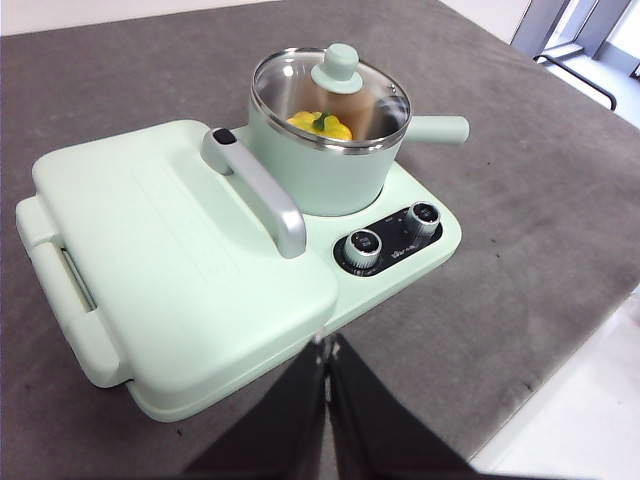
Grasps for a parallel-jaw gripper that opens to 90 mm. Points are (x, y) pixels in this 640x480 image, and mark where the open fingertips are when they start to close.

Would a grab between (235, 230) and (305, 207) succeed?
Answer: Yes

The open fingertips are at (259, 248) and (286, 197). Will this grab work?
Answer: Yes

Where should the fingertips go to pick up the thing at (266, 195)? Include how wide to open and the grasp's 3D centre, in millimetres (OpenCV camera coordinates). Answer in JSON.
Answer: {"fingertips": [[213, 194], [301, 205]], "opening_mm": 76, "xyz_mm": [-60, -35, 393]}

